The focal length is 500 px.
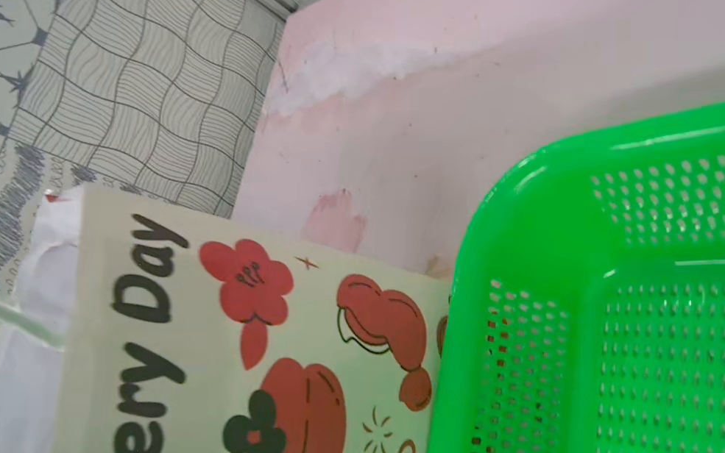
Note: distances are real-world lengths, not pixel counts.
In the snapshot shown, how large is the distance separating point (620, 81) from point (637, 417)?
0.713ft

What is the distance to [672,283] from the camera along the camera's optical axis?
26.6 centimetres

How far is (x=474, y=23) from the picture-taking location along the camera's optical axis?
18.92 inches

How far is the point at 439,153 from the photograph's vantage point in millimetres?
462

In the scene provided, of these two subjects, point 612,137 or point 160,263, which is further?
point 612,137

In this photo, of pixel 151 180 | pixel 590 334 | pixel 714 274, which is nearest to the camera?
pixel 714 274

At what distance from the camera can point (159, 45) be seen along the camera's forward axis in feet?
2.454

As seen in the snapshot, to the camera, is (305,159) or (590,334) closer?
(590,334)

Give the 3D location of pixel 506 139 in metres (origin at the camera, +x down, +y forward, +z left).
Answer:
(-0.067, 0.404, -0.122)

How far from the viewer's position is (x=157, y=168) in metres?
0.744

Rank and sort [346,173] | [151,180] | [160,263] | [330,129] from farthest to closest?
[151,180]
[330,129]
[346,173]
[160,263]

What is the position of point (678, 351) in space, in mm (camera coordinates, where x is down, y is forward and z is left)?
(65, 251, -179)

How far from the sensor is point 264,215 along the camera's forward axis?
681mm

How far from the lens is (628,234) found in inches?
10.45

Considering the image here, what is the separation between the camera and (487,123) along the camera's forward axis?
42.6cm

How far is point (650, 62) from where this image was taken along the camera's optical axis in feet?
1.069

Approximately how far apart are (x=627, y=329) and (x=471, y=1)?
13.57 inches

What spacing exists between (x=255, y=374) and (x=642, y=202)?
0.668ft

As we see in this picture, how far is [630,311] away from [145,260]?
0.849 ft

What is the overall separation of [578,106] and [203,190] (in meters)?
0.578

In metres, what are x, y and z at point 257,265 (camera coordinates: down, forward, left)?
(0.016, 0.210, 0.041)

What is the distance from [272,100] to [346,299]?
58.3 centimetres

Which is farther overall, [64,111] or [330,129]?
[64,111]
